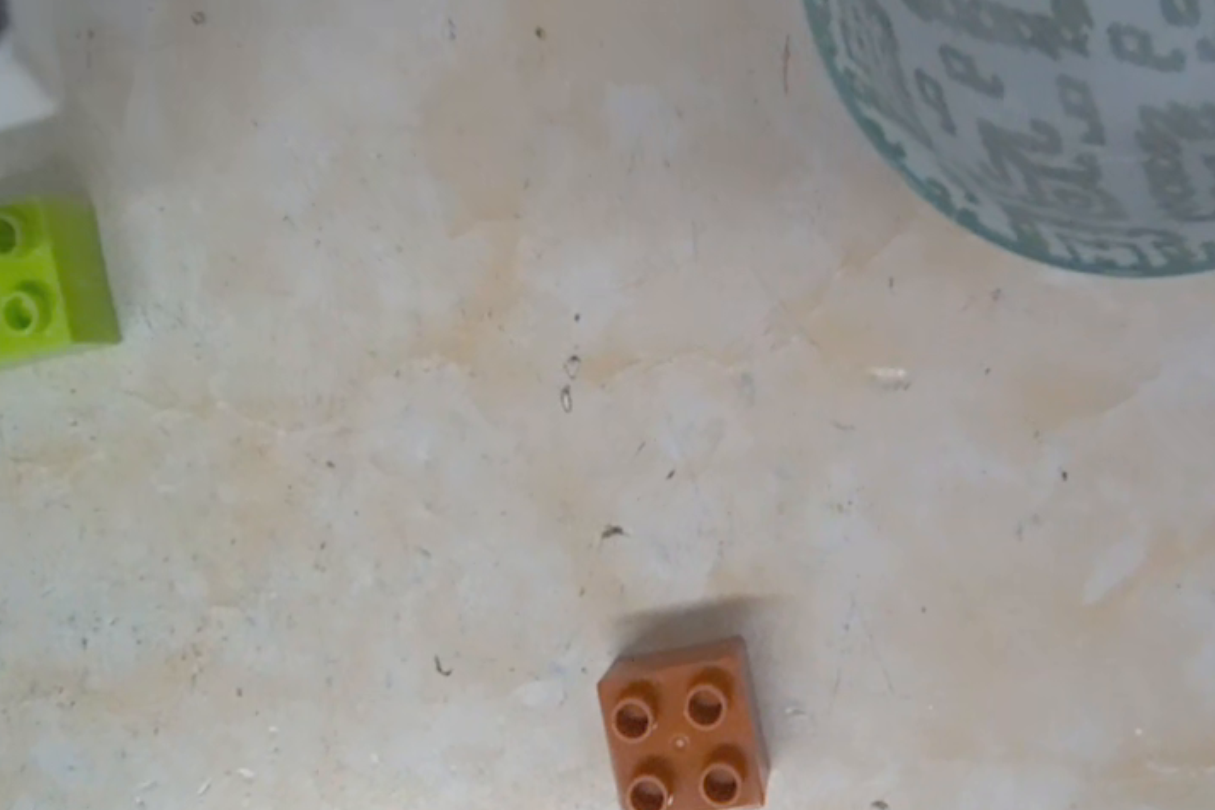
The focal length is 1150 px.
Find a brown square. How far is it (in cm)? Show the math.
Pixel: (670, 698)
Opposite edges: (607, 746), (755, 721)
Size in the image = sqrt((755 - 607)^2 + (746 - 721)^2) = 150 px
Actual size ≈ 3.2 cm
Distance from the camera = focal length * actual size / size in the image = 1150 * 3.2 / 150 = 24.5 cm
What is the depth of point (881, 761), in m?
0.258
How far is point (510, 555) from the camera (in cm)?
26.5
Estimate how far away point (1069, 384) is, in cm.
24.3
